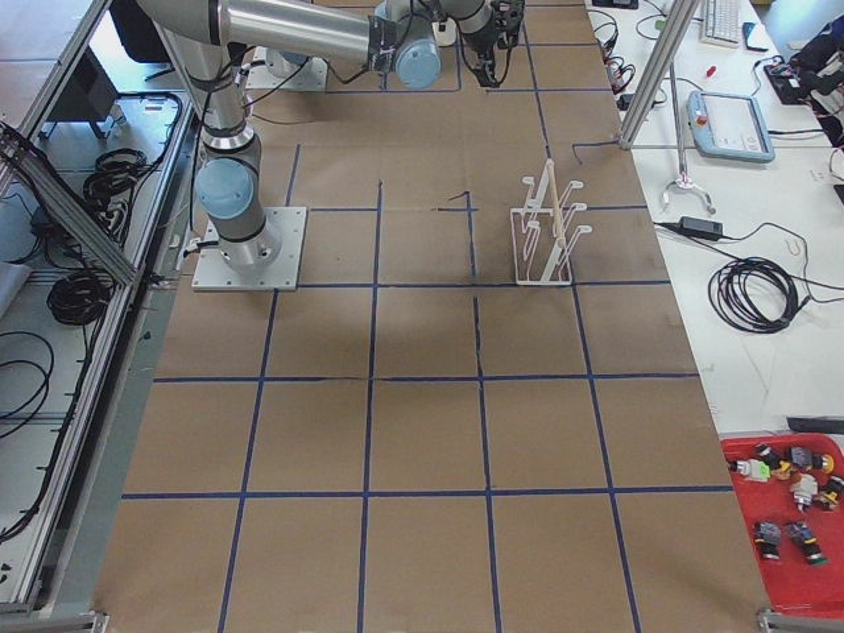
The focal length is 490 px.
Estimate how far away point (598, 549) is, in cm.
89.2
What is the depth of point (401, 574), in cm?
87.7
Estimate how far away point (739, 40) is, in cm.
176.1
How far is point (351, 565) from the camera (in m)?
0.885
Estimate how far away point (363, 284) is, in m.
1.181
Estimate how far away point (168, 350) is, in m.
1.098
